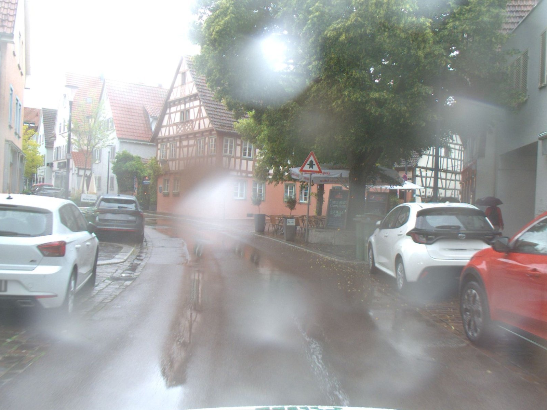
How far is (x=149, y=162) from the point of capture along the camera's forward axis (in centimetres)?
4245

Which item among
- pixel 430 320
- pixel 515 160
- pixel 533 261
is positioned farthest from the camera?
pixel 515 160

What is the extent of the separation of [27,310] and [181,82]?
3444 cm

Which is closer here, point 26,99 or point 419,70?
point 419,70

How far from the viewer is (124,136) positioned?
160 ft

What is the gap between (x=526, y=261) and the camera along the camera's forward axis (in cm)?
511

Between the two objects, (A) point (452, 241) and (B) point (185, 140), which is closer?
(A) point (452, 241)

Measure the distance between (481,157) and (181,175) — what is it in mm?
24164

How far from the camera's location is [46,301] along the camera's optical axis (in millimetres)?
6259

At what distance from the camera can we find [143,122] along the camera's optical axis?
1997 inches

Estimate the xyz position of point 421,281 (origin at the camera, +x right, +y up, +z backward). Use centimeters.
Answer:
(243, -120, -913)

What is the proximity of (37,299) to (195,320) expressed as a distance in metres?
1.86

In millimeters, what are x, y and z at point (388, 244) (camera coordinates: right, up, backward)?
(2143, -712, -10345)

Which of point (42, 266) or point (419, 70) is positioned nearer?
point (42, 266)

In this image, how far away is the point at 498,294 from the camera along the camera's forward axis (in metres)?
5.60

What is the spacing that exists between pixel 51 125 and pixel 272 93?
2472 inches

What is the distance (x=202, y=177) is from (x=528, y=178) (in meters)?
22.9

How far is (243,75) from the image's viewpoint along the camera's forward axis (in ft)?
59.5

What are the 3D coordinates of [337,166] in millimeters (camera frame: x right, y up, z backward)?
(2436, 1409, -21155)

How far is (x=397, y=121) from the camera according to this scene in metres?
14.7

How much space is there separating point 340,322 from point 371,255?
8865 mm

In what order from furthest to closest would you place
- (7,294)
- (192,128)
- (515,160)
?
(192,128), (515,160), (7,294)

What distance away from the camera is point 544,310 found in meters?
4.72
